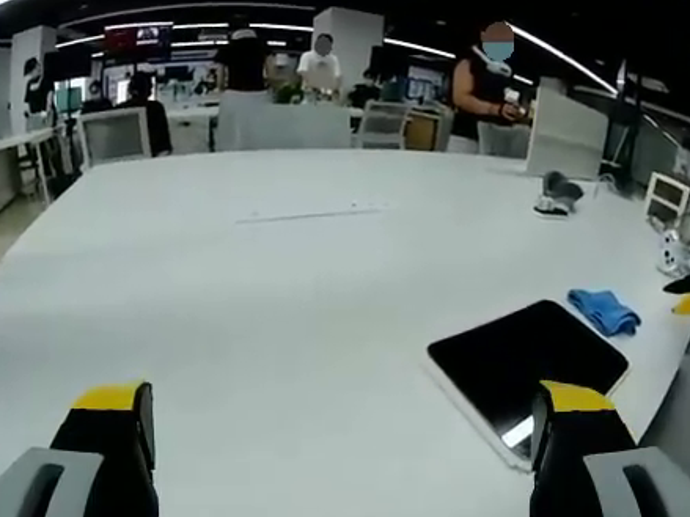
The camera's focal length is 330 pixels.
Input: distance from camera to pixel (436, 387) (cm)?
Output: approximately 28.4cm
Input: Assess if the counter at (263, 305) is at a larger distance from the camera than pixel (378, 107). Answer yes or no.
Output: no
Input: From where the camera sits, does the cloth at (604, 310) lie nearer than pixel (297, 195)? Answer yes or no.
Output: yes
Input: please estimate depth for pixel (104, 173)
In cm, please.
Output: approximately 92.3cm
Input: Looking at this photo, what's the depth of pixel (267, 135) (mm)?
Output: approximately 1195mm
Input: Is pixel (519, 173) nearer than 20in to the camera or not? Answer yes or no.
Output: no
